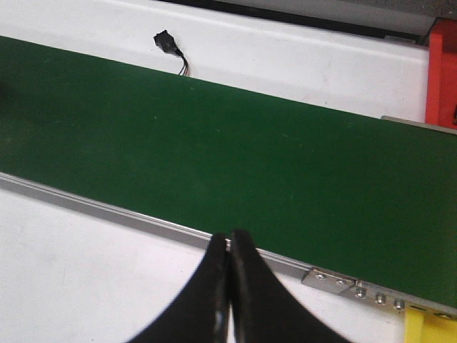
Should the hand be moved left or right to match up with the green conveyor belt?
right
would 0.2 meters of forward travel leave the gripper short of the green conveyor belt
no
